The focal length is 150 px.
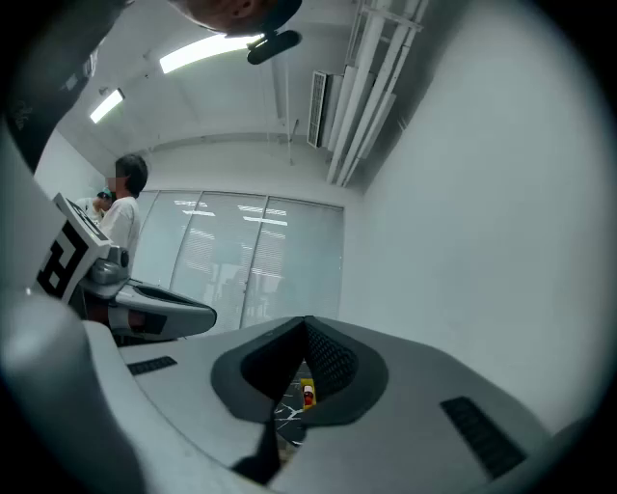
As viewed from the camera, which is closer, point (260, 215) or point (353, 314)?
point (353, 314)

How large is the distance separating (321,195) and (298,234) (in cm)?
69.8

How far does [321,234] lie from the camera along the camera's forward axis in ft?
6.235

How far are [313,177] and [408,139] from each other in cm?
141.9

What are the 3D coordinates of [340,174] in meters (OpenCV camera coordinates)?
(0.473, -1.015, 1.951)

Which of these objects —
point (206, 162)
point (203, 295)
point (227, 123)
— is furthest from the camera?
point (206, 162)

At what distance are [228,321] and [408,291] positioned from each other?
1.817 meters

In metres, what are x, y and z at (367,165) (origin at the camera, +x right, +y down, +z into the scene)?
(0.940, -1.244, 2.030)

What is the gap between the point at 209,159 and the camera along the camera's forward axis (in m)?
2.143

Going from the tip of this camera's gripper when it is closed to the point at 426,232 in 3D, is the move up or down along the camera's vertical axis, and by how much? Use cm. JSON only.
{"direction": "up", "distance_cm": 13.5}

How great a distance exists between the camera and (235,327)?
144.7 centimetres

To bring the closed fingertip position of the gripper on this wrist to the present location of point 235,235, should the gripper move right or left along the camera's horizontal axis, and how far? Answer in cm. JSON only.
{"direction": "left", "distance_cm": 93.8}

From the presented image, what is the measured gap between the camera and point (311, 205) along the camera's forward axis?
2.023 m

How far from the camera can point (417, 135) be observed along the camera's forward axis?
0.857 meters

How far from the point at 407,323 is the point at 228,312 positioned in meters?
1.771

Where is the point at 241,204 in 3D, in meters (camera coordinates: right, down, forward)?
(-0.952, -0.579, 1.937)

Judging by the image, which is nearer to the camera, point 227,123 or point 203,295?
point 203,295

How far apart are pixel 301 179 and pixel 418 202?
5.458 feet

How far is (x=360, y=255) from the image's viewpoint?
5.984 ft

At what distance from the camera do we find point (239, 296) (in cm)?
156.1

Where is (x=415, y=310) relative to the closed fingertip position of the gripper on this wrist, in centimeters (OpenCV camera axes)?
(70.3, 37.5, 66.7)

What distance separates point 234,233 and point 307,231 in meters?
0.959

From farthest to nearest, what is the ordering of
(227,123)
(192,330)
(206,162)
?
1. (206,162)
2. (227,123)
3. (192,330)

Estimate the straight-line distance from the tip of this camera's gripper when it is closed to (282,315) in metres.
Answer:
1.659

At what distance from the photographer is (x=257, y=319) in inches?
59.46

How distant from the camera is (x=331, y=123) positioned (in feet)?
4.635
